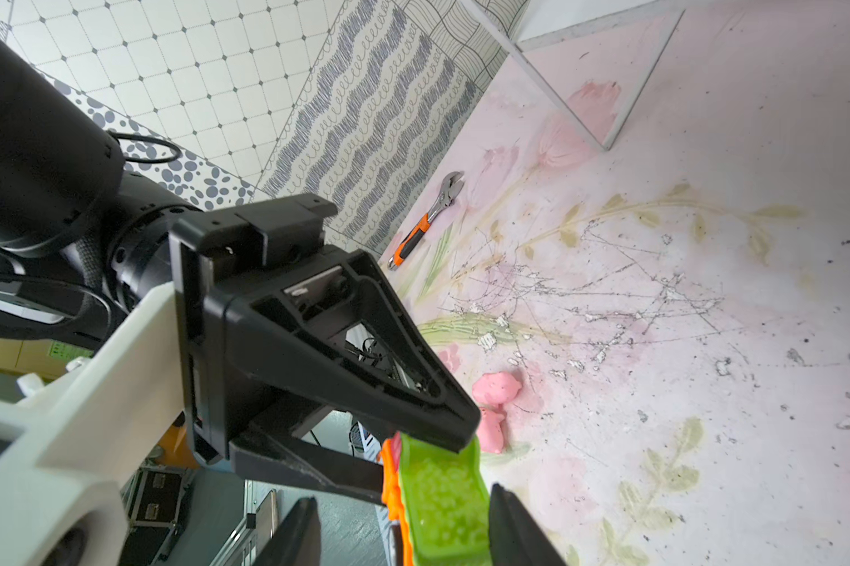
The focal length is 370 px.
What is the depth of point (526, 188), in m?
0.490
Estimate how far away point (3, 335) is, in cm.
20.7
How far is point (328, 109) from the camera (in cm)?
63.0
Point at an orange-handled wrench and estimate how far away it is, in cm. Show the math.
Location: (423, 226)
Edge pixels: (397, 266), (461, 172)
Size in pixels = sqrt((461 - 397)^2 + (266 - 172)^2) = 114 px
Real size: about 18.8 cm
Distance = focal length * real size / size in pixels = 370 * 18.8 / 114 = 61.0 cm
